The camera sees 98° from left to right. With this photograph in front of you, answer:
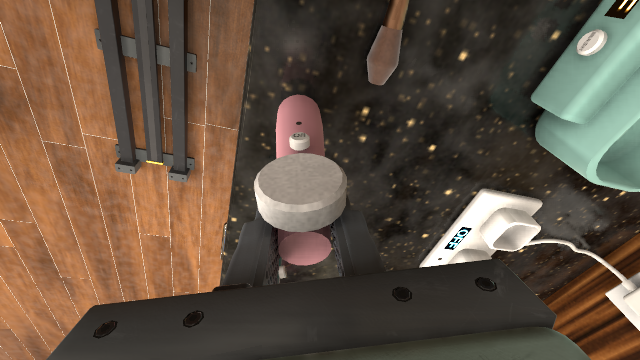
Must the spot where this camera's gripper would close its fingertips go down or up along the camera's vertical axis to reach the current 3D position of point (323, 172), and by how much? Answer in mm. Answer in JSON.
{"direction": "up", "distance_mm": 18}

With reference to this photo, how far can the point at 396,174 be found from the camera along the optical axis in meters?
0.31

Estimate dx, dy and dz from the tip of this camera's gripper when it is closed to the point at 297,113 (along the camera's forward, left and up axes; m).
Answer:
(0.034, 0.007, 0.062)

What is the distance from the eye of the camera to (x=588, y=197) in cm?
36.0

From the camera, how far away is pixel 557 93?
233 millimetres

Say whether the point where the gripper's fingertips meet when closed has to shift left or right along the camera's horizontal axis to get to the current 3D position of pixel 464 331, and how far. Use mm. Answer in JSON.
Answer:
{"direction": "right", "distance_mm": 39}

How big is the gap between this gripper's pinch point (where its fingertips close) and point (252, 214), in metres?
0.18

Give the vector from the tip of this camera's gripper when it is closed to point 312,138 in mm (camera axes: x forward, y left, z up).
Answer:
(14, -4, 41)

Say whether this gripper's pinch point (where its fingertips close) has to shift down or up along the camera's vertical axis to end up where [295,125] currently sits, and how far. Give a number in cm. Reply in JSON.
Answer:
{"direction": "up", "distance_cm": 5.1}

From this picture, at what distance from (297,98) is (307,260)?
134 millimetres

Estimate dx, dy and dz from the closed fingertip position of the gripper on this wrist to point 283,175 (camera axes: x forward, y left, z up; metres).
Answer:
(-0.044, 0.007, 0.017)

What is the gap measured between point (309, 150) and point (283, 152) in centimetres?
1.6

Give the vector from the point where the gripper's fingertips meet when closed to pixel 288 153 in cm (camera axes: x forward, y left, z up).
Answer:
(0.1, 1.0, 3.1)

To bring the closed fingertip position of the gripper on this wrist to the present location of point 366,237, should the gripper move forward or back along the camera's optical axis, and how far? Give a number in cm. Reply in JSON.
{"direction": "back", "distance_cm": 5.2}

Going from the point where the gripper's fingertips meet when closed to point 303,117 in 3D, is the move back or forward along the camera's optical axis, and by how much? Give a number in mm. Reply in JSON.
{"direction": "forward", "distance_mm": 31}

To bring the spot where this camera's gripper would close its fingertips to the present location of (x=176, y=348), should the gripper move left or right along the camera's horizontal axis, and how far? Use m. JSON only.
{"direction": "left", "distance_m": 0.022}

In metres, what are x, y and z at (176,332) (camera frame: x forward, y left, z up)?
(0.063, 0.033, -0.035)

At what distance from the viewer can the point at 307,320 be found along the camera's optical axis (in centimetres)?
6.3

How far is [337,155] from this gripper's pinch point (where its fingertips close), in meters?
0.14
